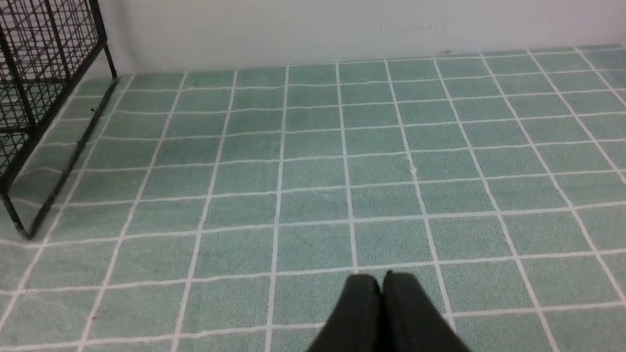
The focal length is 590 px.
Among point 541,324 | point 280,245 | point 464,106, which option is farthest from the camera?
point 464,106

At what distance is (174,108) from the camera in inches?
20.60

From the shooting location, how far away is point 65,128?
19.90 inches

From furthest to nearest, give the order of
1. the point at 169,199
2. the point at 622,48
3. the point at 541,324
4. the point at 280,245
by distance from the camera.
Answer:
the point at 622,48
the point at 169,199
the point at 280,245
the point at 541,324

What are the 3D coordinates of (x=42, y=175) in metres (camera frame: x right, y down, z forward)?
(-0.197, -0.001, 0.453)

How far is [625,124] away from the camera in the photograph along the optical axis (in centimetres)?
44.5

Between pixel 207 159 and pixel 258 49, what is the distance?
16.1 centimetres

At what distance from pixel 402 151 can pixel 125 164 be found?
0.21 meters

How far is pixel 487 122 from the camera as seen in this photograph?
1.521 ft

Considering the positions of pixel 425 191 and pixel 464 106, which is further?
pixel 464 106

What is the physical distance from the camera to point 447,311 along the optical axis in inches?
12.33

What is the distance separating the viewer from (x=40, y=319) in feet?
1.12

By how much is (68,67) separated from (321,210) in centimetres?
25.8

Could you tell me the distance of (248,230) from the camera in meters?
0.38

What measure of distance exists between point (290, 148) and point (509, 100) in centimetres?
19.1

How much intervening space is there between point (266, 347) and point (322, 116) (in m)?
0.23

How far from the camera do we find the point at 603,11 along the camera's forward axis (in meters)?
0.54

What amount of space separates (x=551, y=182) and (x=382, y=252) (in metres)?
0.14

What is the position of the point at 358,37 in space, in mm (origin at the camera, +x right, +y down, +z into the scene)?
(43, -133, 563)

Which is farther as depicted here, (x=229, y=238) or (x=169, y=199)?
(x=169, y=199)

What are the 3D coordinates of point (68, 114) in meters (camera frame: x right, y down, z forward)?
(-0.209, -0.053, 0.526)

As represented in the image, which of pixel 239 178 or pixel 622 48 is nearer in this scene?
pixel 239 178

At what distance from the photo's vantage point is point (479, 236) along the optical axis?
1.178 ft
